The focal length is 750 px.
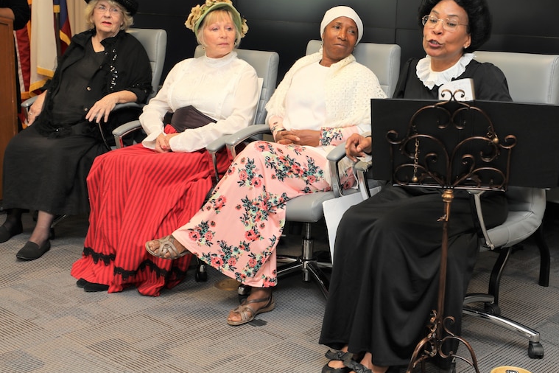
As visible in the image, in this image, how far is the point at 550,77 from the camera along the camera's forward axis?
292cm

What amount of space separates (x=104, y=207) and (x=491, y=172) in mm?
1887

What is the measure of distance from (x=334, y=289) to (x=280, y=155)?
777 mm

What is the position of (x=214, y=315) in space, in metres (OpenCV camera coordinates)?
(-0.27, 0.54, 3.18)

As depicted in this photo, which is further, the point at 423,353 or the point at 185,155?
the point at 185,155

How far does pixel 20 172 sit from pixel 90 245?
2.31 feet

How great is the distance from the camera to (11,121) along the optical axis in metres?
4.48

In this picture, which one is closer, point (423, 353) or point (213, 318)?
point (423, 353)

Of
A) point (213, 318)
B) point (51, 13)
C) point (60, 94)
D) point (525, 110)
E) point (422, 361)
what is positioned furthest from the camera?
point (51, 13)

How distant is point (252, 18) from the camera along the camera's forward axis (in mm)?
4895

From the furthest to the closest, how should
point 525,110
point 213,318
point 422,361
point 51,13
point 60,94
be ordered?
point 51,13 → point 60,94 → point 213,318 → point 422,361 → point 525,110

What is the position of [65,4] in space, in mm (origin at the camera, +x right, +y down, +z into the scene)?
(-1522, -1297, 5349)

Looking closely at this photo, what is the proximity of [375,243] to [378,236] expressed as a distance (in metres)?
0.02

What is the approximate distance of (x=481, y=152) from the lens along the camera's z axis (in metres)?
2.25

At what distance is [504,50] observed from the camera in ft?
12.5

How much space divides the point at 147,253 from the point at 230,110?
81cm

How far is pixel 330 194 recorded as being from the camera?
315cm

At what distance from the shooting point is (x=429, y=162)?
92.2 inches

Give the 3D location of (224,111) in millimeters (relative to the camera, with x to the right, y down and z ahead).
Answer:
(-271, -369, 3685)

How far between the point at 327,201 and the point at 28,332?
1265mm

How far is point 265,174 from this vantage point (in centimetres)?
312

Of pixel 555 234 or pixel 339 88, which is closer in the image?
pixel 339 88

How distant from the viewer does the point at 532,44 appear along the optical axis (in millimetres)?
3680
